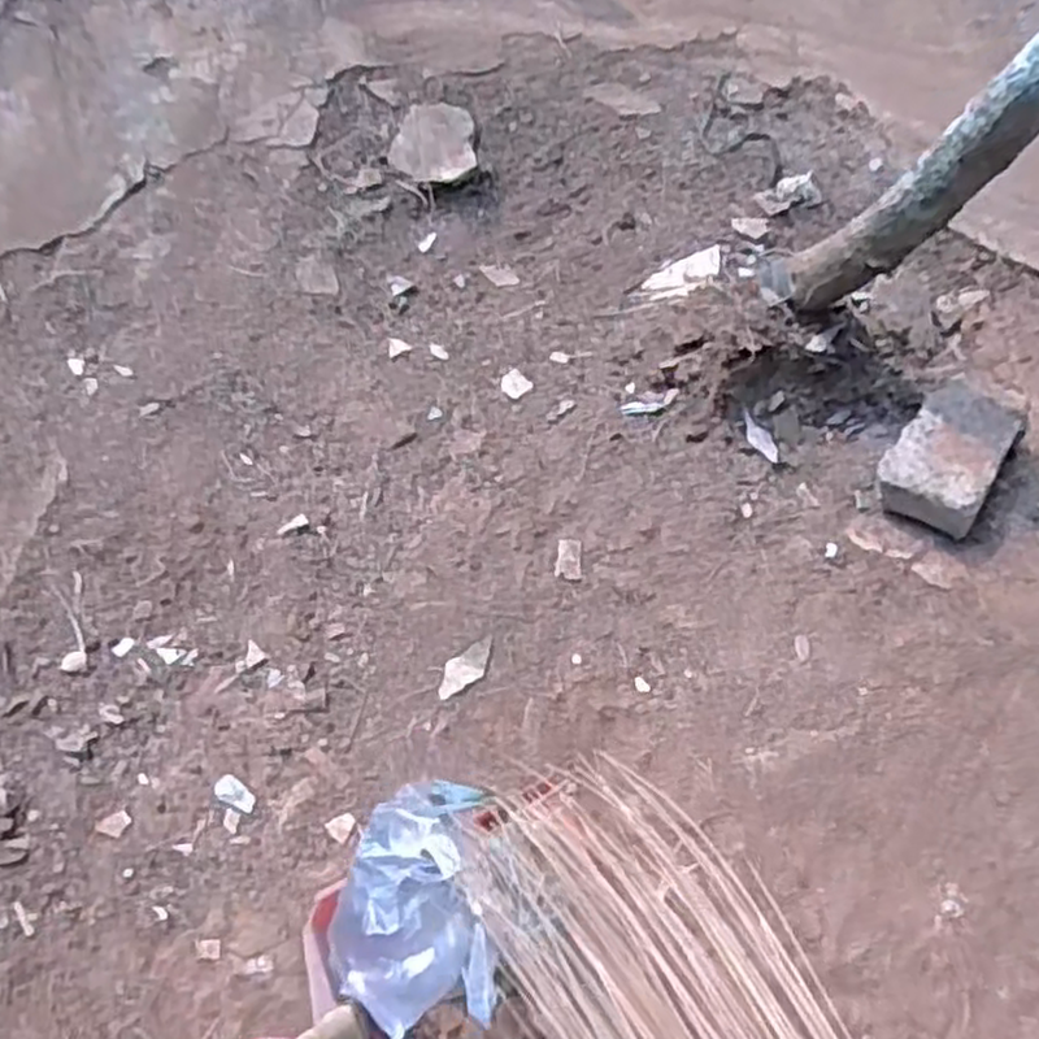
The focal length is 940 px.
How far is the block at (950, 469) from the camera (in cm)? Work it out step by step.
Edges: (980, 388), (911, 519)
Real size ~ 18.2 cm
Size in pixels = sqrt((980 - 911)**2 + (519 - 388)**2) = 148 px
Distance = focal length * real size / size in pixels = 940 * 18.2 / 148 = 115.6 cm
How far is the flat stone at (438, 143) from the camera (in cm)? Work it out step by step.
Edges: (387, 157), (477, 157)
Real size ~ 13.8 cm
Size in pixels = 477 - 387 = 90 px
Distance = focal length * real size / size in pixels = 940 * 13.8 / 90 = 144.1 cm
